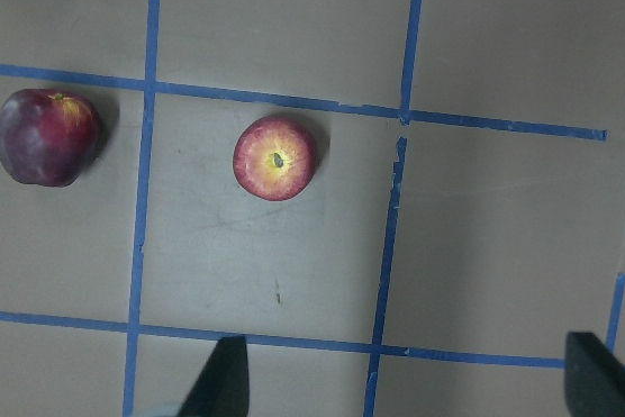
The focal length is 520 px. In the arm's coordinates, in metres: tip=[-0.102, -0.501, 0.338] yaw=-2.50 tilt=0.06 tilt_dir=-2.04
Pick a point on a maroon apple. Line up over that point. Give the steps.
Maroon apple: pixel (51, 128)
Going straight down, the gripper lands at: (358, 187)
Offset right in the picture ~ -0.253 m
Offset up in the picture ~ 0.064 m
Picture right, in the arm's axes = (cos(yaw), sin(yaw)) = (cos(-2.50), sin(-2.50)) = (-0.801, -0.598)
Picture up, in the arm's axes = (-sin(yaw), cos(yaw)) = (0.598, -0.801)
Move = offset right * picture right + offset up * picture up = -0.253 * (-0.801, -0.598) + 0.064 * (0.598, -0.801) = (0.241, 0.100) m
Goal = tip + move = (-0.102, -0.501) + (0.241, 0.100) = (0.139, -0.401) m
Distance to move = sqrt(0.241**2 + 0.100**2) = 0.261 m
Lined up before moving (within 0.02 m)? 0.261 >= 0.02, so no
